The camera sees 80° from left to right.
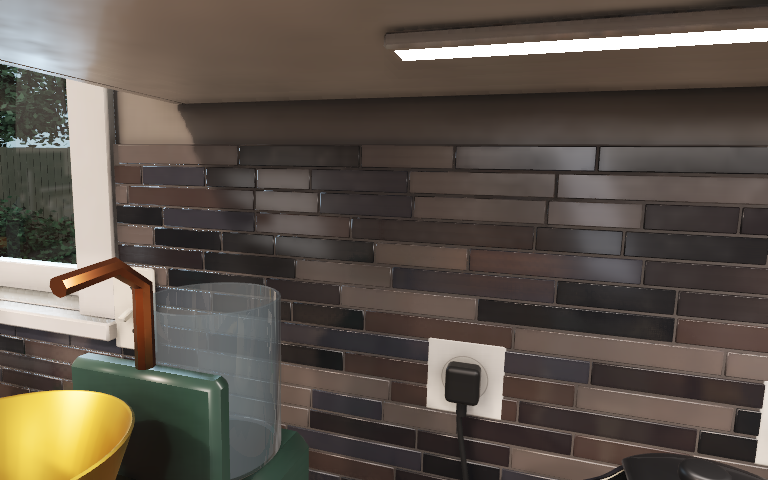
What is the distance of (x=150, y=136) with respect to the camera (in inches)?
23.44

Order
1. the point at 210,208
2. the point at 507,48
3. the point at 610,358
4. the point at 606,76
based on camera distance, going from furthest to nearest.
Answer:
1. the point at 210,208
2. the point at 610,358
3. the point at 606,76
4. the point at 507,48

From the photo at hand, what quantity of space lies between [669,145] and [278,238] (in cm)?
41.6

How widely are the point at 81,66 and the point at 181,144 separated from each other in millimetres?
188

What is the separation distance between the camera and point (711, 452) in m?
0.434

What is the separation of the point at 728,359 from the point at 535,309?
17.3 cm

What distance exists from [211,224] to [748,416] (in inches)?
23.62

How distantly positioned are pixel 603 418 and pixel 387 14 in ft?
1.404

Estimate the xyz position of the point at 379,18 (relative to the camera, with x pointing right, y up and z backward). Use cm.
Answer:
(-0.3, 12.4, -25.6)

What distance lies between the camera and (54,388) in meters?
0.689

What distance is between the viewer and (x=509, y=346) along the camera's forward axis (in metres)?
0.479

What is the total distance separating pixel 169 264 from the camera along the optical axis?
0.599 m

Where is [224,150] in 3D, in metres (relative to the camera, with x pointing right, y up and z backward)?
(-0.193, 0.109, -0.555)

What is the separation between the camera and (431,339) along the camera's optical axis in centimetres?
50.3

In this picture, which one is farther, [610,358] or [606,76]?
[610,358]

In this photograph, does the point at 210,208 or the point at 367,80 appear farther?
the point at 210,208

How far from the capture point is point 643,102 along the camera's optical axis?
42.5cm

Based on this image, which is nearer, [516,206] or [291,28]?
[291,28]

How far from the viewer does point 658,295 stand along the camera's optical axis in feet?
1.418

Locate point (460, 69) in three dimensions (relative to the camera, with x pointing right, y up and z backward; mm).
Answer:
(61, 136, -365)

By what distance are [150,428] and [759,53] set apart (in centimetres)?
46.8

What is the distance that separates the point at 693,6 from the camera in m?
0.227

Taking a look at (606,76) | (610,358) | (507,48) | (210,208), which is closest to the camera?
(507,48)
